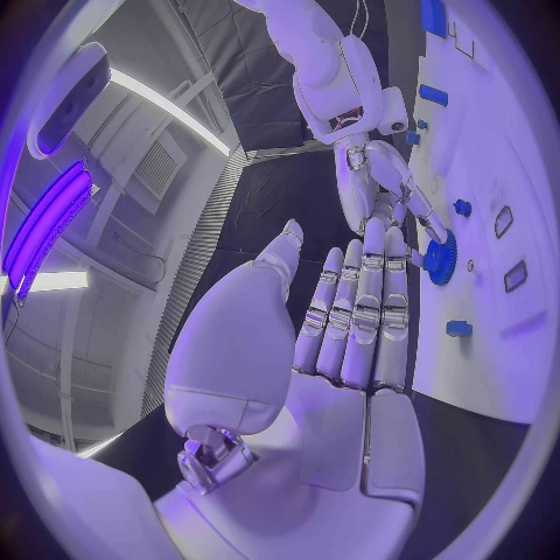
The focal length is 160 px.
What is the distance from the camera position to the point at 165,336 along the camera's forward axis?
1342mm

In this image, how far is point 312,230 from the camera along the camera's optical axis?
0.869 meters

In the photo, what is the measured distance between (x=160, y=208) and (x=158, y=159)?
540 millimetres

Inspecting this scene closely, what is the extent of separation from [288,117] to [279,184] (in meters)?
0.460

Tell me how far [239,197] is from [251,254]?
1.741ft

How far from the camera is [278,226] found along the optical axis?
3.224 feet

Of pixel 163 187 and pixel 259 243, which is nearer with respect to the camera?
pixel 259 243

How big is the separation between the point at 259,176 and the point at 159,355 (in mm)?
1749

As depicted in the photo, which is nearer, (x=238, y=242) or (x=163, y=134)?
(x=238, y=242)

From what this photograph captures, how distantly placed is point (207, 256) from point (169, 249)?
0.740 metres

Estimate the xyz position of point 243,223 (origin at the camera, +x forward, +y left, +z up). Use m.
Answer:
(1.141, 0.300, 0.350)

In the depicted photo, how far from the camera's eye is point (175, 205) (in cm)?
171.3

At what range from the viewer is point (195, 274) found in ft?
4.426

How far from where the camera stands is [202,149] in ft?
6.377

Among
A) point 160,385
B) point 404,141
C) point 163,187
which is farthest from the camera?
point 163,187

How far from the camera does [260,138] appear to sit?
116.5 cm

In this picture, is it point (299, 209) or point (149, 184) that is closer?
point (299, 209)

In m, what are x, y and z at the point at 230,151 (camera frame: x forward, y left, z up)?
(1.811, 0.715, 1.414)

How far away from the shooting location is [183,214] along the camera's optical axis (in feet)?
5.624

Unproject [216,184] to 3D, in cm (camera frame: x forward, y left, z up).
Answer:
(166.9, 79.8, 92.4)

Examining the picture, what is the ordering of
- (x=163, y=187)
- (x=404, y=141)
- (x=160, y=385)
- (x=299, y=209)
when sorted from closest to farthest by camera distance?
(x=404, y=141) → (x=299, y=209) → (x=160, y=385) → (x=163, y=187)

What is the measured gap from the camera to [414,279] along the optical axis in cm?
22.4

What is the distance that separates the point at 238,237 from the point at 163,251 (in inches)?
47.92
